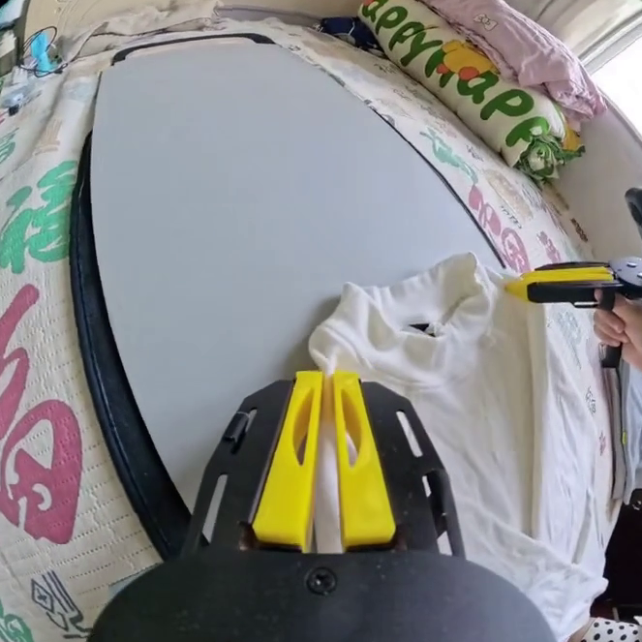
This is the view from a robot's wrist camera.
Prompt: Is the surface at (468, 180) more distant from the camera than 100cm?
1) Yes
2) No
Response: 2) No

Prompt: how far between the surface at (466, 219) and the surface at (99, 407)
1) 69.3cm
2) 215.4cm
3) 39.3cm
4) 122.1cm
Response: 1) 69.3cm

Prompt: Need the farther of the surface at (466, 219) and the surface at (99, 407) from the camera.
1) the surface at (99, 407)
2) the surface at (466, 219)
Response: 2) the surface at (466, 219)

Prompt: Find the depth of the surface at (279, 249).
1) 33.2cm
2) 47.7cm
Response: 1) 33.2cm

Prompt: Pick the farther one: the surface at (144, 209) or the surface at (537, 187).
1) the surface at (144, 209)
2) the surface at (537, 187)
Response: 2) the surface at (537, 187)

